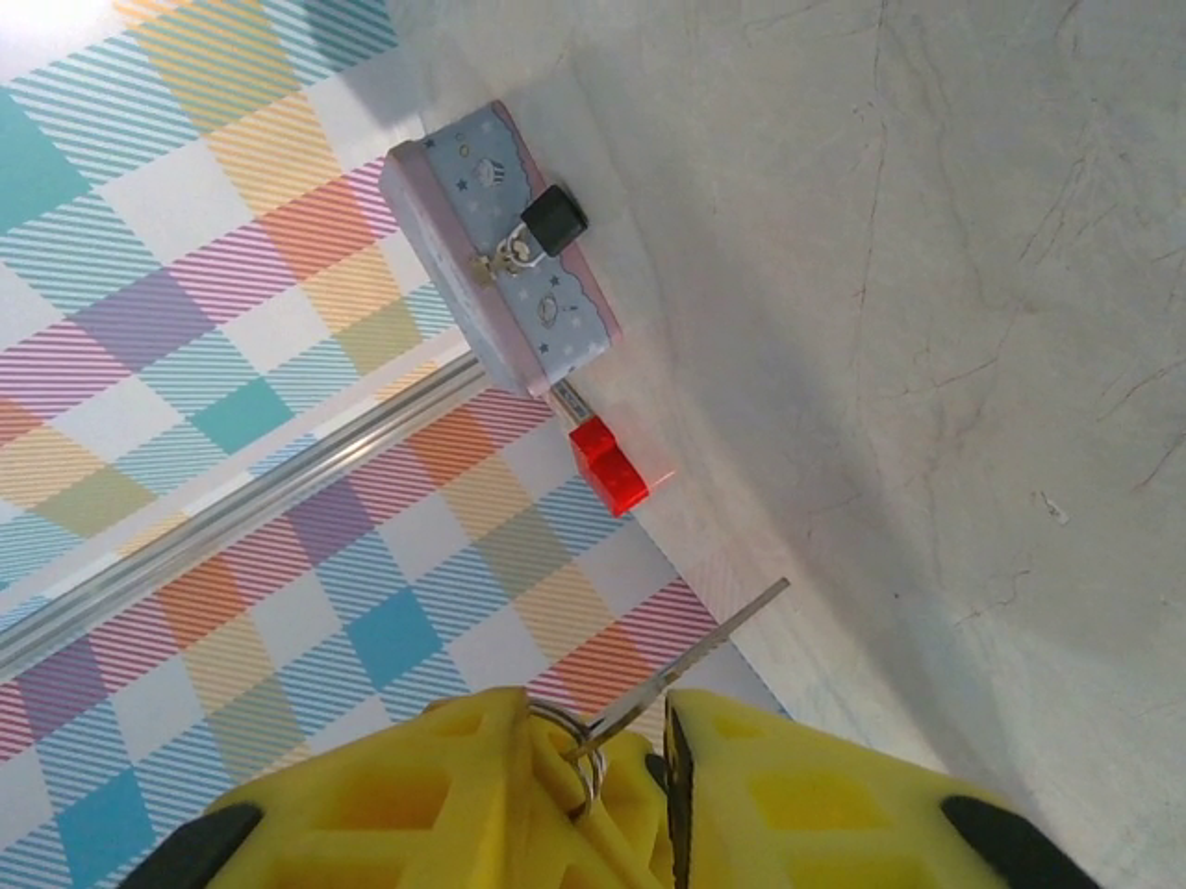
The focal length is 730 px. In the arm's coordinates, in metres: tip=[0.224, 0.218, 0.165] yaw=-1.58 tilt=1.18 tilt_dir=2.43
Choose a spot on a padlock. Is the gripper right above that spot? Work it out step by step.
Padlock: pixel (551, 223)
Going straight down, the gripper lands at: (596, 721)
Gap right in the image: about -0.237 m
Gap up in the image: about -0.259 m (measured parallel to the ground, though from here the point appears above the landing spot)
Image right, in the arm's axes = (cos(yaw), sin(yaw)) = (cos(-1.58), sin(-1.58)) = (-0.009, -1.000)
Image up, in the arm's axes = (-sin(yaw), cos(yaw)) = (1.000, -0.009)
Move = gap right * image right + gap up * image up = -0.237 * (-0.009, -1.000) + (-0.259) * (1.000, -0.009) = (-0.257, 0.239) m
New position = tip + move = (0.224, 0.218) + (-0.257, 0.239) = (-0.033, 0.457) m
Distance to move = sqrt((-0.257)^2 + 0.239^2) = 0.351 m
Lined up (within 0.02 m)? 0.351 >= 0.02, so no
